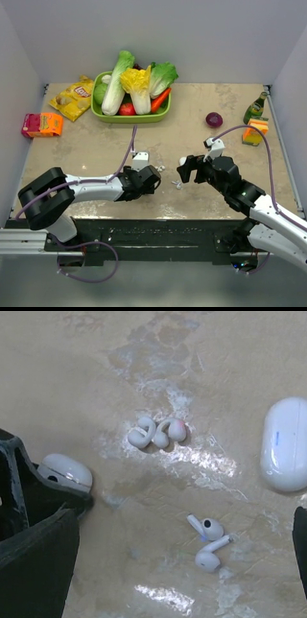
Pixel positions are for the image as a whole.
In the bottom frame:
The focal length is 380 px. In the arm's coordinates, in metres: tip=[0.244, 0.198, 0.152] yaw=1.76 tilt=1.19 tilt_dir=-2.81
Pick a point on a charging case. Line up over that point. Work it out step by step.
Charging case: pixel (65, 470)
Going straight down, the gripper lands at: (252, 546)
Offset right in the picture ≈ -0.149 m
Offset up in the picture ≈ 0.065 m
Picture right, in the arm's axes = (cos(yaw), sin(yaw)) = (cos(1.76), sin(1.76)) = (-0.188, 0.982)
Picture up, in the arm's axes = (-sin(yaw), cos(yaw)) = (-0.982, -0.188)
Move = offset right × picture right + offset up × picture up = -0.149 × (-0.188, 0.982) + 0.065 × (-0.982, -0.188) = (-0.036, -0.159) m
New position = tip + move = (0.244, 0.198) + (-0.036, -0.159) = (0.208, 0.039) m
Length of the move = √((-0.036)² + (-0.159)²) = 0.163 m
Lined up before moving (within 0.02 m)? 0.163 ≥ 0.02, so no
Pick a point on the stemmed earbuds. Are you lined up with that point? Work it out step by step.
Stemmed earbuds: pixel (207, 561)
Going straight down, the gripper lands at: (252, 546)
Offset right in the picture ≈ -0.031 m
Offset up in the picture ≈ -0.010 m
Picture right, in the arm's axes = (cos(yaw), sin(yaw)) = (cos(1.76), sin(1.76)) = (-0.188, 0.982)
Picture up, in the arm's axes = (-sin(yaw), cos(yaw)) = (-0.982, -0.188)
Move = offset right × picture right + offset up × picture up = -0.031 × (-0.188, 0.982) + (-0.010) × (-0.982, -0.188) = (0.016, -0.029) m
New position = tip + move = (0.244, 0.198) + (0.016, -0.029) = (0.260, 0.169) m
Length of the move = √(0.016² + (-0.029)²) = 0.033 m
Lined up (within 0.02 m)? 0.033 ≥ 0.02, so no
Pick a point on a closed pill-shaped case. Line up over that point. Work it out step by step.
Closed pill-shaped case: pixel (291, 443)
Going straight down, the gripper lands at: (252, 546)
Offset right in the picture ≈ 0.035 m
Offset up in the picture ≈ 0.065 m
Picture right, in the arm's axes = (cos(yaw), sin(yaw)) = (cos(1.76), sin(1.76)) = (-0.188, 0.982)
Picture up, in the arm's axes = (-sin(yaw), cos(yaw)) = (-0.982, -0.188)
Move = offset right × picture right + offset up × picture up = 0.035 × (-0.188, 0.982) + 0.065 × (-0.982, -0.188) = (-0.070, 0.022) m
New position = tip + move = (0.244, 0.198) + (-0.070, 0.022) = (0.174, 0.220) m
Length of the move = √((-0.070)² + 0.022²) = 0.073 m
Lined up before moving (within 0.02 m)? 0.073 ≥ 0.02, so no
